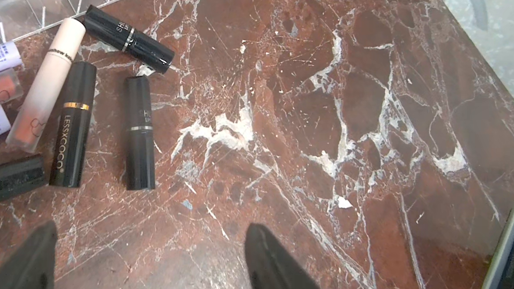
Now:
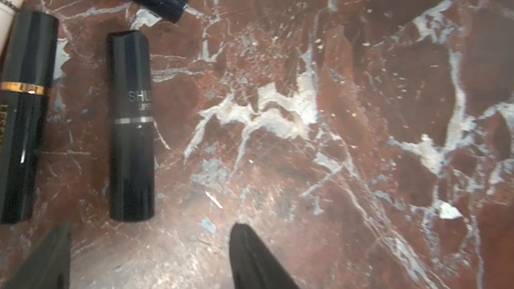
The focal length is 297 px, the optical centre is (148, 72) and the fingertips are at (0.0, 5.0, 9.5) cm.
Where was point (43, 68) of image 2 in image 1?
[89, 95]
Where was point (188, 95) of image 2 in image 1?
[172, 119]
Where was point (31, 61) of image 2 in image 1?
[82, 91]
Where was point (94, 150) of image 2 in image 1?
[115, 151]
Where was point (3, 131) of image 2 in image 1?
[68, 131]
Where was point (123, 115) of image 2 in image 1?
[137, 124]
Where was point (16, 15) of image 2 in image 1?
[72, 65]
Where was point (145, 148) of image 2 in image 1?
[148, 149]
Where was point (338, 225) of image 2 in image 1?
[271, 209]
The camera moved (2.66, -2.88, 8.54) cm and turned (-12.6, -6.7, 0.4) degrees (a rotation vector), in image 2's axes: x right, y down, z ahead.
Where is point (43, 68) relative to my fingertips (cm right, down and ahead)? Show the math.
Same point in image 1: (89, 95)
Lens distortion: small
Without the rotation = (89, 95) rotated by (12.6, 6.7, -0.4) degrees = (124, 30)
Parallax in x = 124 - 43 = 81 px
Pixels from centre = 124 - 148 = -24 px
Depth = (focal length * move right - pixels from centre * move ahead) / parallax = (297 * 2.66 - (-24) * 8.54) / 81 = (790.02 - (-204.96)) / 81 = 994.98 / 81 = 12.3 cm
Right of the camera = (x - centre x) * depth / focal length = (43 - 148) * 12.3 / 297 = -4.3 cm
Down from the camera = (y - centre y) * depth / focal length = (68 - 72) * 12.3 / 297 = -0.2 cm
Offset = (right, down, depth) - fingertips = (-4.3, -0.2, 12.3) - (0.0, 5.0, 9.5) = (-4.3, -5.2, 2.8) cm
Between the fingers? no
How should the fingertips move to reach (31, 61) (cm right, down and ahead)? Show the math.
Same point in image 1: (82, 91)
Lens distortion: small
Without the rotation = (82, 91) rotated by (12.6, 6.7, -0.4) degrees = (117, 26)
Parallax in x = 117 - 31 = 86 px
Pixels from centre = 117 - 148 = -31 px
Depth = (focal length * move right - pixels from centre * move ahead) / parallax = (297 * 2.66 - (-31) * 8.54) / 86 = (790.02 - (-264.74)) / 86 = 1054.76 / 86 = 12.3 cm
Right of the camera = (x - centre x) * depth / focal length = (31 - 148) * 12.3 / 297 = -4.8 cm
Down from the camera = (y - centre y) * depth / focal length = (61 - 72) * 12.3 / 297 = -0.5 cm
Offset = (right, down, depth) - fingertips = (-4.8, -0.5, 12.3) - (0.0, 5.0, 9.5) = (-4.8, -5.5, 2.8) cm
Between the fingers? no
